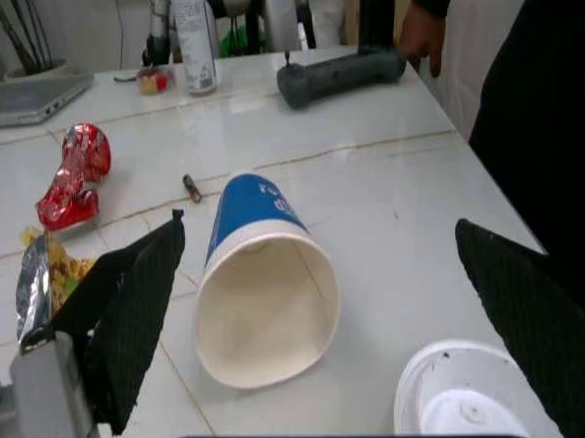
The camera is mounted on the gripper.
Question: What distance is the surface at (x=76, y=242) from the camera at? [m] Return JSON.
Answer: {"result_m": 0.324}

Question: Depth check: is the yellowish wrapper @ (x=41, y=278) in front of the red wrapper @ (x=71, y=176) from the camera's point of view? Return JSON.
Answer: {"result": true}

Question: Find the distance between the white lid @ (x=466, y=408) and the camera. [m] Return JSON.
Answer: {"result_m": 0.181}

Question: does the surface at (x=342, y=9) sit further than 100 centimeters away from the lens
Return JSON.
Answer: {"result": true}

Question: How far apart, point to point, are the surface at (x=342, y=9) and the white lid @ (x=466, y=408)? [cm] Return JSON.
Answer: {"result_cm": 217.3}

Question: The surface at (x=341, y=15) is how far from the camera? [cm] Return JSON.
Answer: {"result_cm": 206.4}

